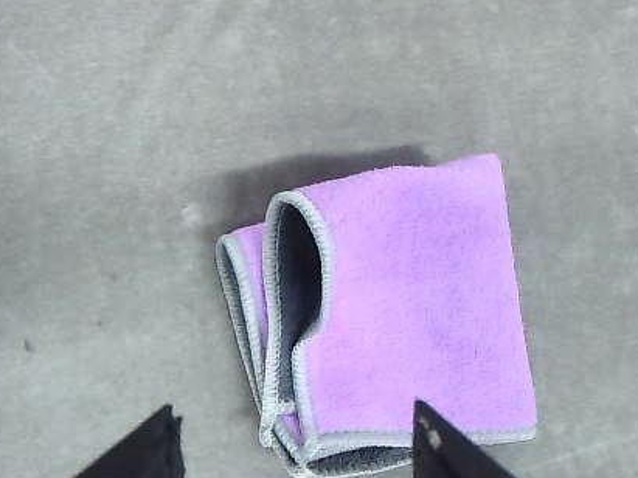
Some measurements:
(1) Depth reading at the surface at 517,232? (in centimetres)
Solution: 36.2 centimeters
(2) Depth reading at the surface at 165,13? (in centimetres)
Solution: 32.8 centimeters
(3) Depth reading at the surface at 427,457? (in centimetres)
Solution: 10.9 centimeters
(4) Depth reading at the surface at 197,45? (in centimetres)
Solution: 33.0 centimeters
